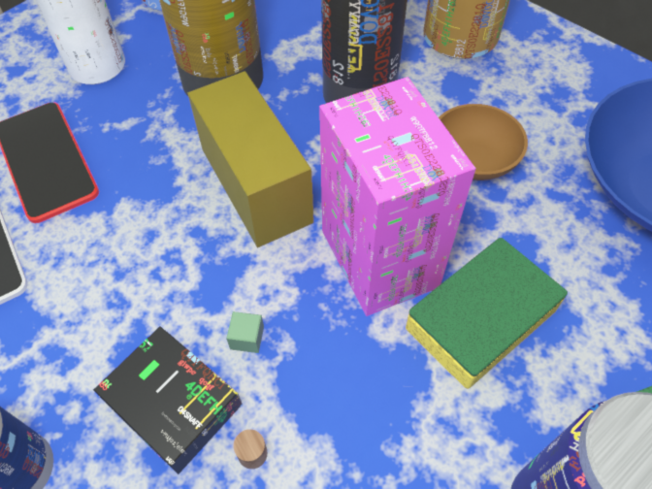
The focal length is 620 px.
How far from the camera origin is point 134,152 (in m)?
0.606

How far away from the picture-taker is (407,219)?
0.408 metres

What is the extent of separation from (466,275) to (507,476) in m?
0.148

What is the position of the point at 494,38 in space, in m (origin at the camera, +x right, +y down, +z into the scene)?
(0.174, -0.214, 0.656)

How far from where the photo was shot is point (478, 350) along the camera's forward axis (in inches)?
18.02

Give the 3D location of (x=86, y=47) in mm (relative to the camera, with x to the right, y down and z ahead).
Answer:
(-240, -198, 613)

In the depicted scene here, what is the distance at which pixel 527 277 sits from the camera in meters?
0.491

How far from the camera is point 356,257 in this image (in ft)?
1.547

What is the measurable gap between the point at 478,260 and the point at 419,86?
23.3 centimetres

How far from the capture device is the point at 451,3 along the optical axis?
616mm

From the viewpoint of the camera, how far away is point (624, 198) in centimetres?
56.3

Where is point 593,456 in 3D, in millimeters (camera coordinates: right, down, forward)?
(126, 100, 301)

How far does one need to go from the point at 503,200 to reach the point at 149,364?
0.338 m

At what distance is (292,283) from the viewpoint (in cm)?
52.5

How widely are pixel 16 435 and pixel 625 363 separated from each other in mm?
439

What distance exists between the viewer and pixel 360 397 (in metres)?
0.472

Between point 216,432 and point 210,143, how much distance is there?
0.245m

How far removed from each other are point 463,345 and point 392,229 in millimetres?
112
